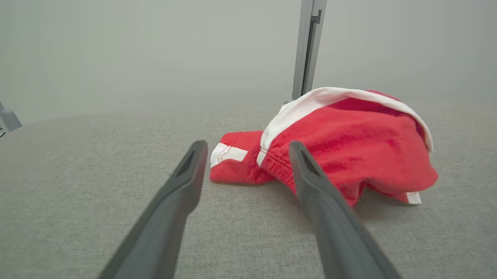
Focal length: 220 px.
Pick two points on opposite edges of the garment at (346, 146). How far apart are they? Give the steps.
Physical size: about 21.2 cm
Edge pixels: (224, 135), (428, 154)
Apparent size = sqrt((428 - 224)^2 + (154 - 135)^2) = 205 px
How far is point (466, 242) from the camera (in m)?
0.17
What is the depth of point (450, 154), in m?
0.27
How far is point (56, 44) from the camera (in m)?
0.59
